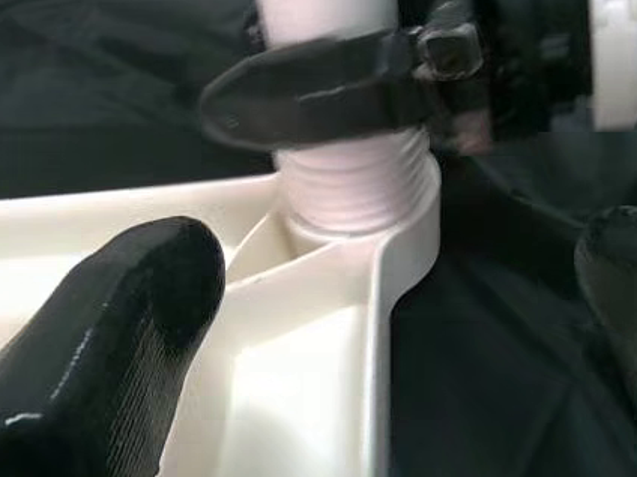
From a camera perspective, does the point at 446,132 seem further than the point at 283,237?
No

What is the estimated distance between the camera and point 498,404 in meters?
0.176

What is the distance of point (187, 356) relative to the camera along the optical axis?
0.093 metres

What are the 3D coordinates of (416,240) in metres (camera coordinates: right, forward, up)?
(0.032, 0.197, -0.001)

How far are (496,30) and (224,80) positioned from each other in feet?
0.231

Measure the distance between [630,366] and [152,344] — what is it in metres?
0.065

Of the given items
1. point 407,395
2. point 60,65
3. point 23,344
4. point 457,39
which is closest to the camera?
point 23,344

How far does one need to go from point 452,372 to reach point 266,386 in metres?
0.056

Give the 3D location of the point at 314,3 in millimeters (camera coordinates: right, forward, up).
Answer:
(-1, 148, 58)

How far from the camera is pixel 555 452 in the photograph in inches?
6.44

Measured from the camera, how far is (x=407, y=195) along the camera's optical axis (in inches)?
7.35

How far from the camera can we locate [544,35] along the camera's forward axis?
0.132 metres

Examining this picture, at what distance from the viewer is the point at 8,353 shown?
65 mm

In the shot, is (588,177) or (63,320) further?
(588,177)

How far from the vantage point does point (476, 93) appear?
13.8 centimetres

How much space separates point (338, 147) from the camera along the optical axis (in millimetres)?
170

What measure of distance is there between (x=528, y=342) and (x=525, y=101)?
0.080 metres

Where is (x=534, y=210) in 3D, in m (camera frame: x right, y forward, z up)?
(0.079, 0.220, 0.010)

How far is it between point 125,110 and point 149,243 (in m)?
0.237

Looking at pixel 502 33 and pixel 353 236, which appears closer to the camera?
pixel 502 33

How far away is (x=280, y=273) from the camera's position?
183mm

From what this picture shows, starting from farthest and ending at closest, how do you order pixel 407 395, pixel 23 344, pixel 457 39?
pixel 407 395
pixel 457 39
pixel 23 344
